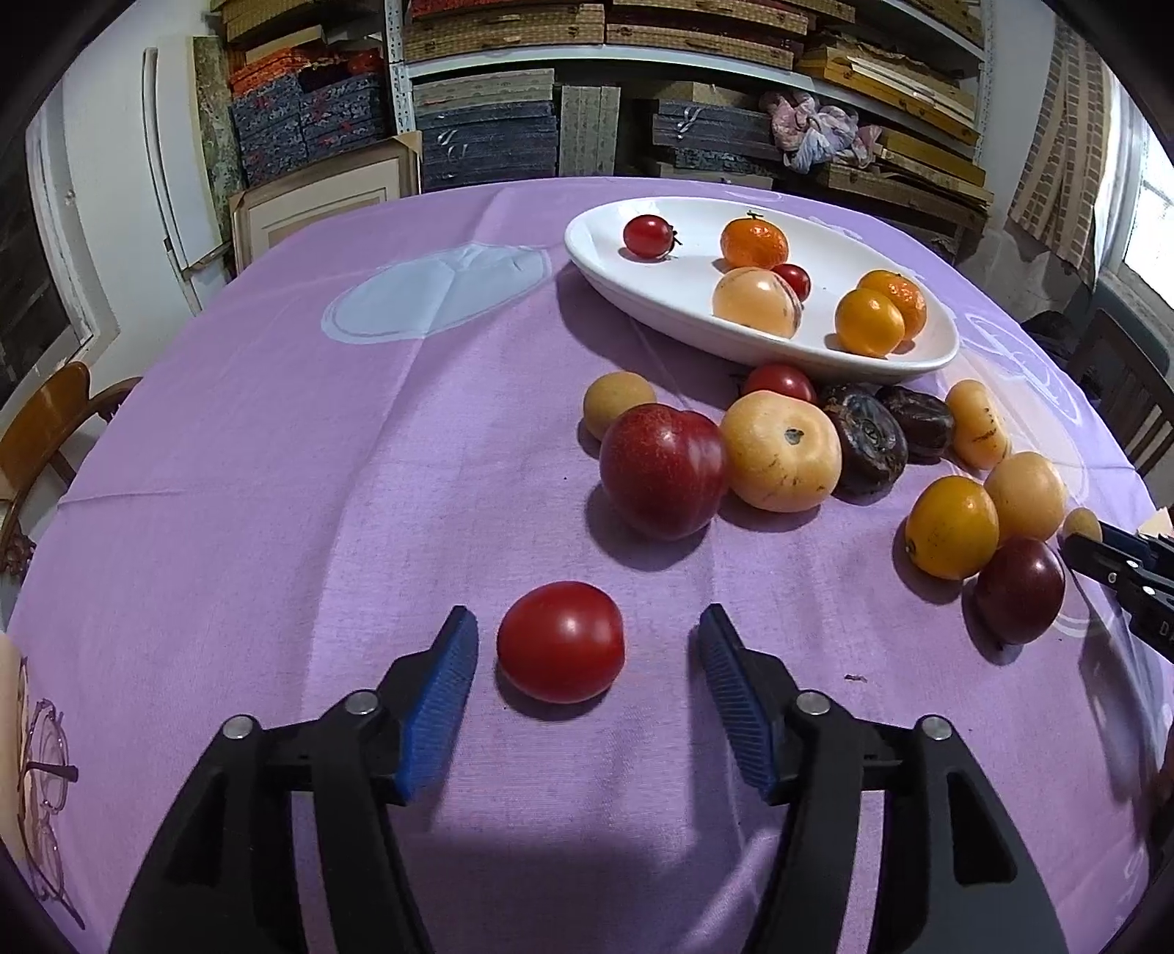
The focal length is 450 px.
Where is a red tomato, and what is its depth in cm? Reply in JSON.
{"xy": [560, 641], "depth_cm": 9.9}
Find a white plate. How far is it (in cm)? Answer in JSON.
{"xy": [666, 306], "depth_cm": 17.4}
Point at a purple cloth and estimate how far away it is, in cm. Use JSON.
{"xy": [283, 514], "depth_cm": 15.3}
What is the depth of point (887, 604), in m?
0.13
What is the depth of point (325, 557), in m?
0.14
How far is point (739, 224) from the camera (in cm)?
24.8
